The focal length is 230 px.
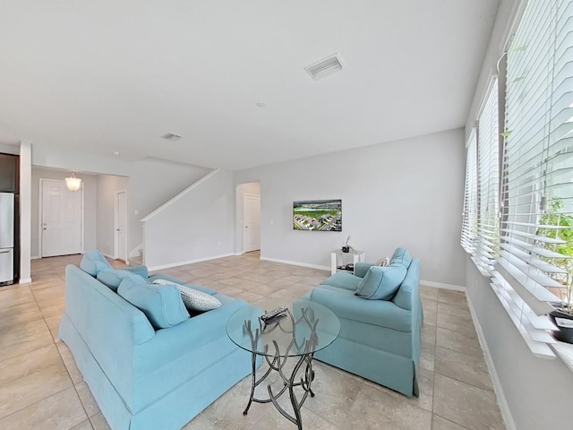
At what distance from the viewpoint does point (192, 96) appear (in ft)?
8.91

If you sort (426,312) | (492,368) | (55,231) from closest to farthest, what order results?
(492,368) < (426,312) < (55,231)

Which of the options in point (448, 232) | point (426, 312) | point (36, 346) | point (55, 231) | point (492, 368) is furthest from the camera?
point (55, 231)

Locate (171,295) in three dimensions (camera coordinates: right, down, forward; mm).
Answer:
(-739, 515, 1486)

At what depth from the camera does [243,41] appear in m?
1.88

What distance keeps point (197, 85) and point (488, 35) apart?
2663 millimetres

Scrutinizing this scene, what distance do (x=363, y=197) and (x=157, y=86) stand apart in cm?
400

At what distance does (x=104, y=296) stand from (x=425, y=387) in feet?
8.11

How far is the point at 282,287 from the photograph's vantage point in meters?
4.18

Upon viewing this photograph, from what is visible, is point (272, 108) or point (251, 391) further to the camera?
point (272, 108)

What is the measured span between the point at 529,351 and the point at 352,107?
111 inches

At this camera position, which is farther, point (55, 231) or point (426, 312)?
point (55, 231)

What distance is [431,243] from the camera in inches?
163

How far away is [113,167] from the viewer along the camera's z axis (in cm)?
555

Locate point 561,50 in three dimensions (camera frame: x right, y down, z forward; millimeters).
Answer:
(1074, -641, 902)

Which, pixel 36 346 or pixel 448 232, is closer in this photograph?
pixel 36 346

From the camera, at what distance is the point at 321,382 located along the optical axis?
6.04 ft

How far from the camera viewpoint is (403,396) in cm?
171

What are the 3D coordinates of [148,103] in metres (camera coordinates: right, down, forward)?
(-1.72, -1.38, 2.87)

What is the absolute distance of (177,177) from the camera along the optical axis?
6.88 meters

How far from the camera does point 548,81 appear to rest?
100cm

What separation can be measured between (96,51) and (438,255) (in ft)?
17.2

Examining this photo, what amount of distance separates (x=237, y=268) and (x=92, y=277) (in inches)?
147
